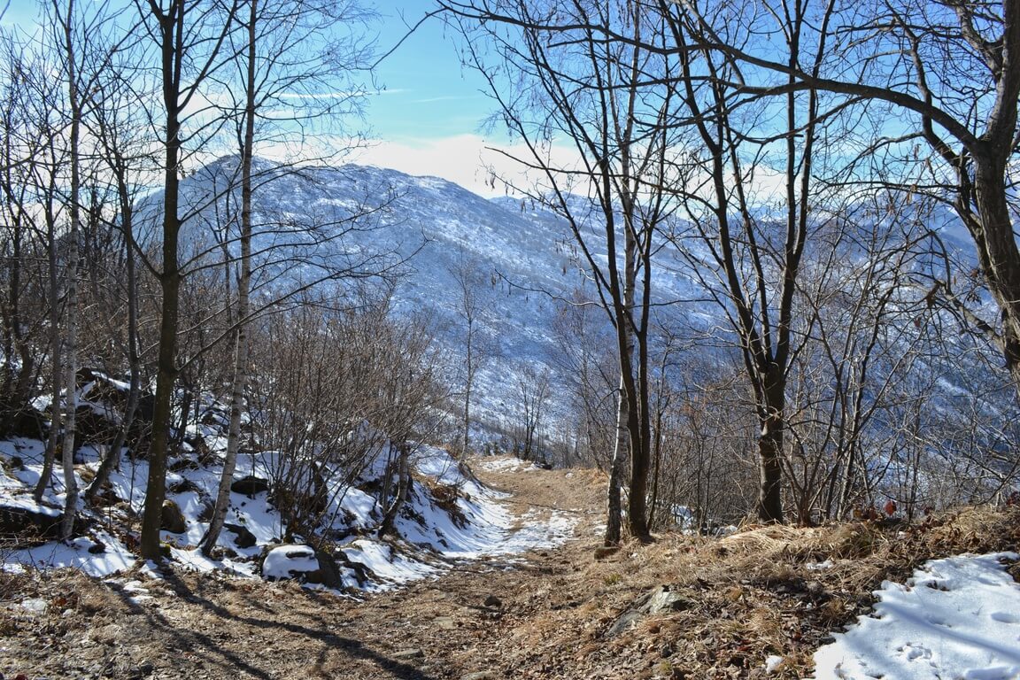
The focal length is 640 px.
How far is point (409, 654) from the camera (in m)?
5.484
